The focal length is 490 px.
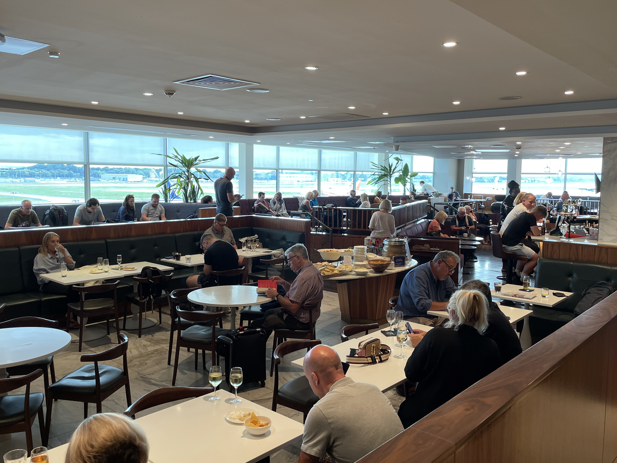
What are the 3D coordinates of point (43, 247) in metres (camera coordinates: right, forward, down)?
(-3.00, 5.55, 0.17)

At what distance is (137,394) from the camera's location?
3.98 meters

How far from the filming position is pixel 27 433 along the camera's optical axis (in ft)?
9.33

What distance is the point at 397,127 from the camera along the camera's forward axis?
9.67 m

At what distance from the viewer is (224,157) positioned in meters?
15.4

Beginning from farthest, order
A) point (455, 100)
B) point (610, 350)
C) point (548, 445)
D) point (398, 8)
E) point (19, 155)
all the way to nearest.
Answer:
point (19, 155) > point (455, 100) > point (398, 8) > point (610, 350) > point (548, 445)

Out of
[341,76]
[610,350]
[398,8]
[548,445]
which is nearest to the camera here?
[548,445]

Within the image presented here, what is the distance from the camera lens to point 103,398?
3.21 m

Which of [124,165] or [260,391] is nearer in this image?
[260,391]

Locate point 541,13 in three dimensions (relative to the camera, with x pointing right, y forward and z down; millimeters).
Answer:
(1095, 2317, -1025)

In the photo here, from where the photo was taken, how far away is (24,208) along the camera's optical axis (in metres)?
7.50

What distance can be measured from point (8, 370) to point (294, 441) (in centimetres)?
298

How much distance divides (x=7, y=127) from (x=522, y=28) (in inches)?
459

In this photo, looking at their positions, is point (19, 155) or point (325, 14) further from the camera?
point (19, 155)

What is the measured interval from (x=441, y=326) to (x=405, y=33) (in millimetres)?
2356

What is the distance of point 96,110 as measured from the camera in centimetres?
866

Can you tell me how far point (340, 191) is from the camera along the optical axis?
1967cm

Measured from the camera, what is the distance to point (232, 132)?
1090 cm

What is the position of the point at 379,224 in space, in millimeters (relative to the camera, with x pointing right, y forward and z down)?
(1178, 8211, -123)

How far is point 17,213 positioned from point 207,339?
16.5 feet

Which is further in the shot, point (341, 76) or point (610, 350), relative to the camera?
point (341, 76)

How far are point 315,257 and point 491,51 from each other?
5.13 meters

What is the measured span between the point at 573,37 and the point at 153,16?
9.00ft
